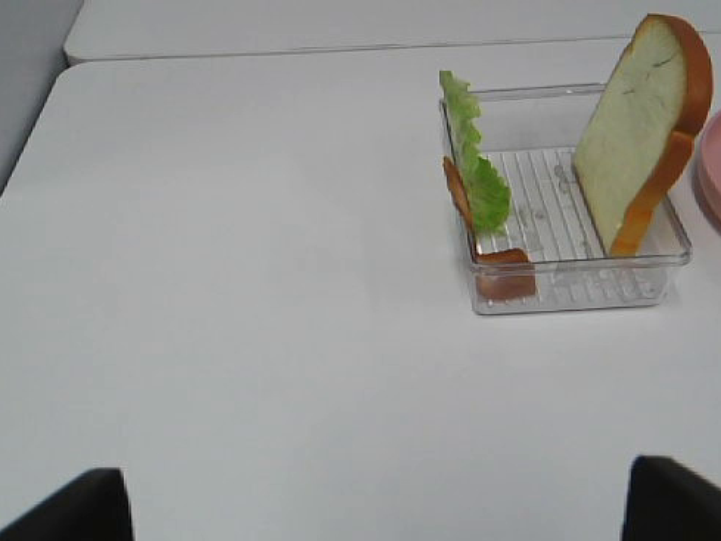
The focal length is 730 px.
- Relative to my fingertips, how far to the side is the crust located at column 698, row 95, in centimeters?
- 18.9 cm to the right, more or less.
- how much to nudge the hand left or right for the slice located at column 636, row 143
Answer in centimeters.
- It comes to 17.2 cm to the right.
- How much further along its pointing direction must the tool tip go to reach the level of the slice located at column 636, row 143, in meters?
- 0.371 m from the fingertips.
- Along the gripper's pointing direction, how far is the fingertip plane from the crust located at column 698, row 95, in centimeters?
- About 33.0 cm.
